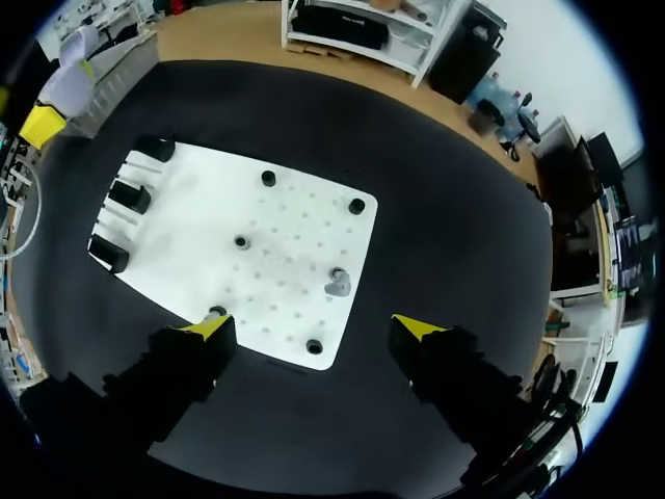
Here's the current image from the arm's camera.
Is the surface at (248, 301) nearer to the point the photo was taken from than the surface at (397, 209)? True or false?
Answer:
True.
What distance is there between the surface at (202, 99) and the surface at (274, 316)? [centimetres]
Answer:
28.2 cm.
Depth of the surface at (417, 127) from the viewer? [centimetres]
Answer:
23.9 cm.
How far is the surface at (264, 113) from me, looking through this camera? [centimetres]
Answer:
21.7 cm.
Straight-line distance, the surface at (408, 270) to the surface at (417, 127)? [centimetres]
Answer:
18.8 cm.
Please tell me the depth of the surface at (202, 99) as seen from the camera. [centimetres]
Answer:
21.6 cm.
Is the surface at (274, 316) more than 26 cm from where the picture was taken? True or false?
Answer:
False.
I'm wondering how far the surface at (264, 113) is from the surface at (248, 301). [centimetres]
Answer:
20.3 cm.
